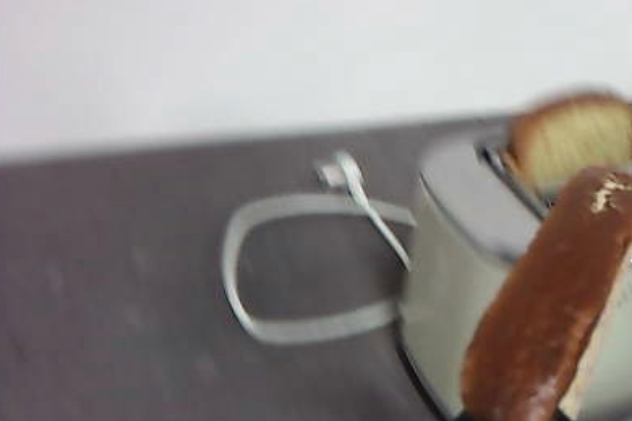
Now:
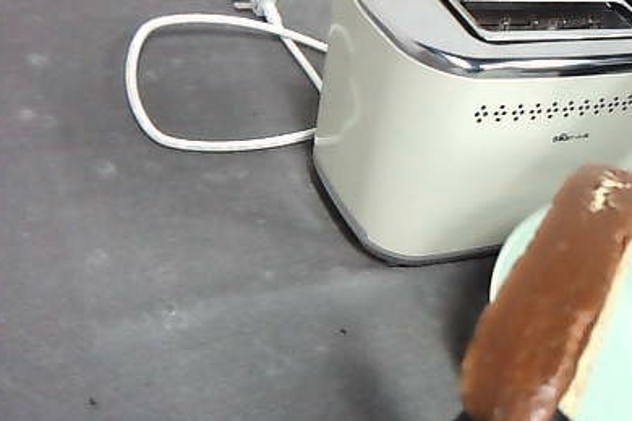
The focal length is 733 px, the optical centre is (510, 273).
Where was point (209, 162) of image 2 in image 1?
[300, 347]
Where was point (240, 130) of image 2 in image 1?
[329, 310]
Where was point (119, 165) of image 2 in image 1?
[215, 356]
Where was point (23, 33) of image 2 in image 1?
[134, 229]
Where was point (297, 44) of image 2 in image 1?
[385, 222]
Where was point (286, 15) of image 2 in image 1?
[374, 192]
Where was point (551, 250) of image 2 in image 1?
moved
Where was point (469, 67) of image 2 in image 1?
hidden
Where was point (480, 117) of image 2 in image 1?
hidden
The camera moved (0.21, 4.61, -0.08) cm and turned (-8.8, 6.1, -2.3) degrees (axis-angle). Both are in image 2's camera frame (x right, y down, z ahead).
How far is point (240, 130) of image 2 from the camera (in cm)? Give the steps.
Same point in image 1: (329, 310)
Lens distortion: small
Corrected for the turn = (329, 310) rotated by (8.8, -6.1, 2.3) degrees = (243, 187)
Shift in y = 187 - 130 = 57 px
Pixels from centre = 187 - 273 = -86 px
Depth = (focal length * move down - pixels from centre * move ahead) / shift = (733 * 4.61 - (-86) * (-0.08)) / 57 = (3379.13 - 6.88) / 57 = 3372.25 / 57 = 59.2 cm
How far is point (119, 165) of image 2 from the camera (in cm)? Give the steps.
Same point in image 1: (215, 356)
Lens distortion: small
Corrected for the turn = (215, 356) rotated by (8.8, -6.1, 2.3) degrees = (120, 230)
Shift in y = 230 - 165 = 65 px
Pixels from centre = 230 - 273 = -43 px
Depth = (focal length * move down - pixels from centre * move ahead) / shift = (733 * 4.61 - (-43) * (-0.08)) / 65 = (3379.13 - 3.44) / 65 = 3375.69 / 65 = 51.9 cm
